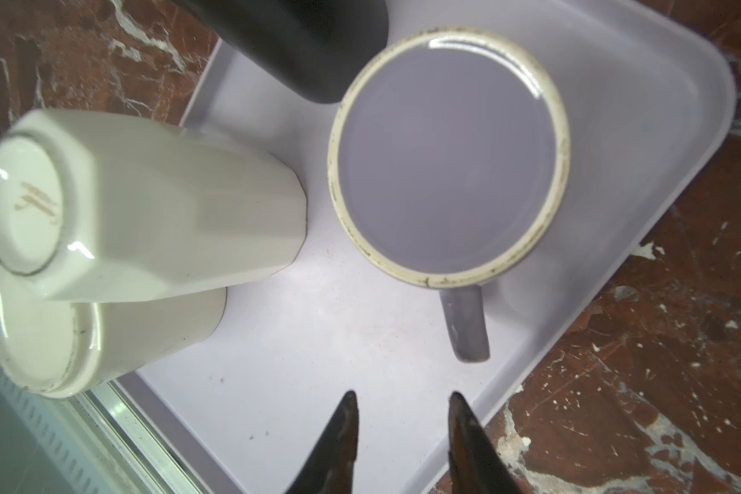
Relative to where the hand is now, is the lavender mug seen at (448, 158) left or right? Answer in a sentence. To center on the lavender mug seen at (448, 158), the arm must translate right.
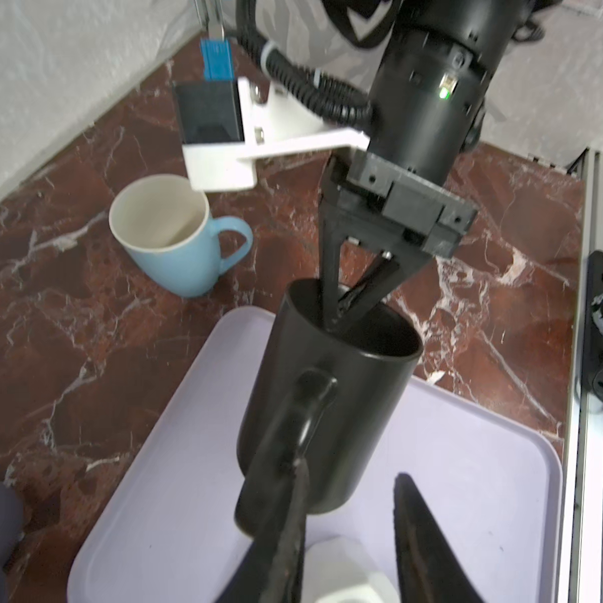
Relative to where the hand is now, is the blue mug seen at (167, 229) left or right? Answer in a sentence. To center on the blue mug seen at (167, 229), the arm must translate left.
